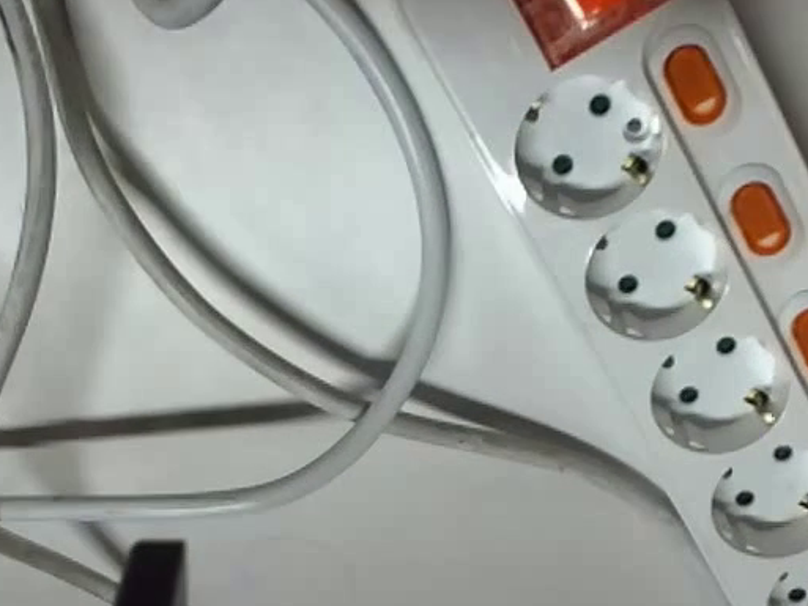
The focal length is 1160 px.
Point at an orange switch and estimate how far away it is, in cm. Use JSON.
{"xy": [696, 87], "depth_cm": 30.4}
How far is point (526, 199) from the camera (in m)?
0.322
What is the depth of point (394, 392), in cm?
36.5
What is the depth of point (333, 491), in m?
0.417
